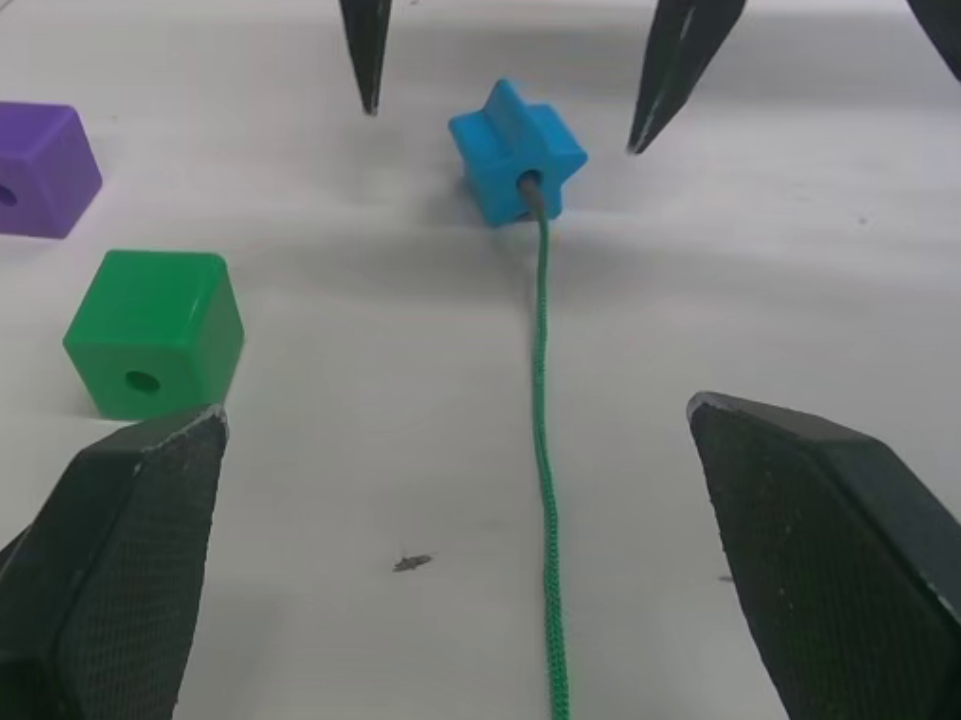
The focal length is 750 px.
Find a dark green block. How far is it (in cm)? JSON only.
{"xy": [156, 334], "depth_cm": 15.8}
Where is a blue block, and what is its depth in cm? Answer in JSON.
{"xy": [520, 152], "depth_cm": 20.2}
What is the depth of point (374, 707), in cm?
12.9
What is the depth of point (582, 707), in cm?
12.7
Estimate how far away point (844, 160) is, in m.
0.235
